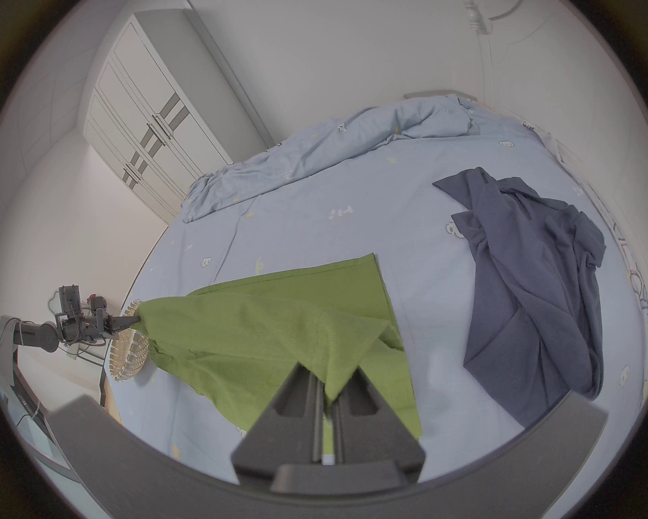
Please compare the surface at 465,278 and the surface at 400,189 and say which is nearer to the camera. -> the surface at 465,278
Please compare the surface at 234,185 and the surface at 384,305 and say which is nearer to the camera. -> the surface at 384,305
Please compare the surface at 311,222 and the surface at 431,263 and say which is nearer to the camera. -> the surface at 431,263
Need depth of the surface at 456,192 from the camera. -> 10.5 in
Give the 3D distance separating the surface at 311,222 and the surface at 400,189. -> 7.9 in
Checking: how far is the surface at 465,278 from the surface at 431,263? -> 2.0 in
